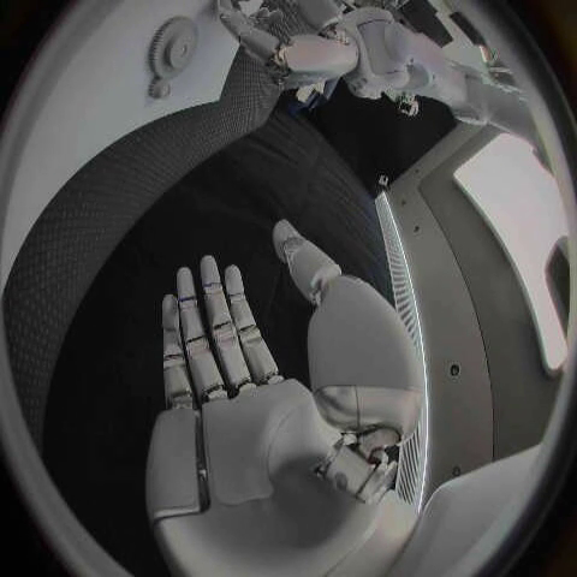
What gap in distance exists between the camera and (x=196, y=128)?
0.207 meters

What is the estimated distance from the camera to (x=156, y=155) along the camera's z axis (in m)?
0.162

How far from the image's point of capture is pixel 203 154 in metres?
0.288

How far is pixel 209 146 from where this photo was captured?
0.288 metres

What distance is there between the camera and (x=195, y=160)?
271 mm

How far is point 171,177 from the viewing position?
0.748 ft

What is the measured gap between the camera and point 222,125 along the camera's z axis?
0.914 feet

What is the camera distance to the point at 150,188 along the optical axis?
18.9 cm

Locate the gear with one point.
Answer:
[178,46]
